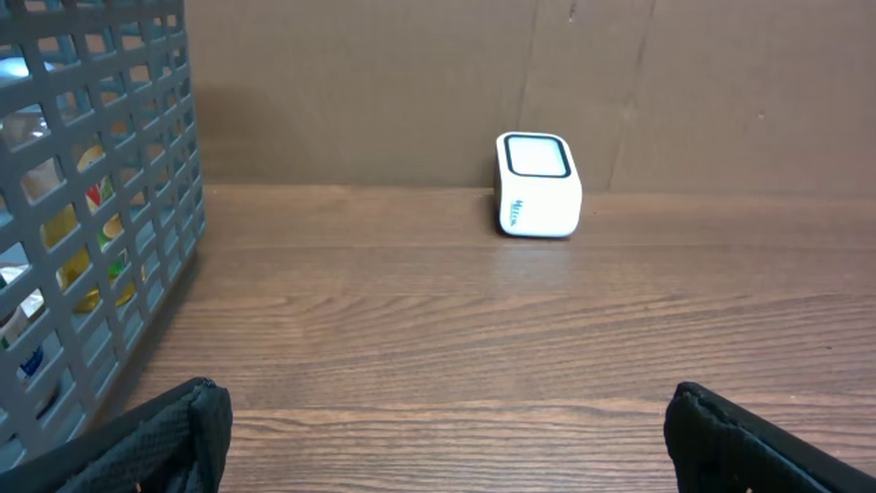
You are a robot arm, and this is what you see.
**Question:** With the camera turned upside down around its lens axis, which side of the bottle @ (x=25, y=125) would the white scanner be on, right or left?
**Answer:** Left.

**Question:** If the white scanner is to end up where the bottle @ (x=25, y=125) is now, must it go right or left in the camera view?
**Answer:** Left.

